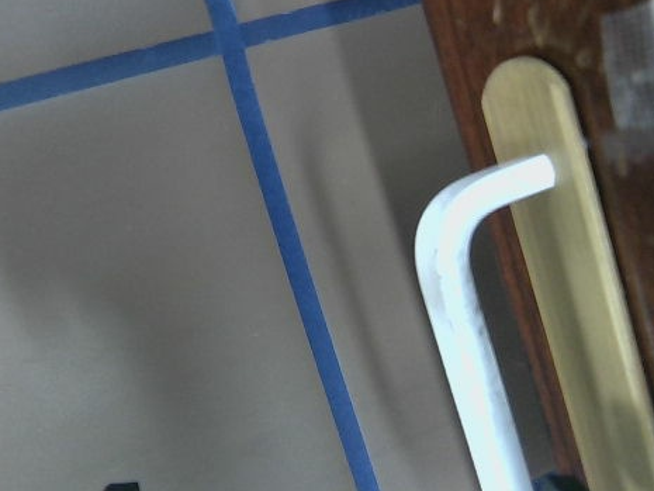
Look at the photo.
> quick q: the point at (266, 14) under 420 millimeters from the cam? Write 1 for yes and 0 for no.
1
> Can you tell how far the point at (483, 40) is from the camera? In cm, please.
15.3 centimeters.
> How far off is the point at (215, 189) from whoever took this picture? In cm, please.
26.8 centimeters.
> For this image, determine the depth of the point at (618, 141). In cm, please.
12.3 centimeters.
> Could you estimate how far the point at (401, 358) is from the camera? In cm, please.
29.6 centimeters.
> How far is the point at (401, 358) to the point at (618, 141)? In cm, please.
18.8 centimeters.
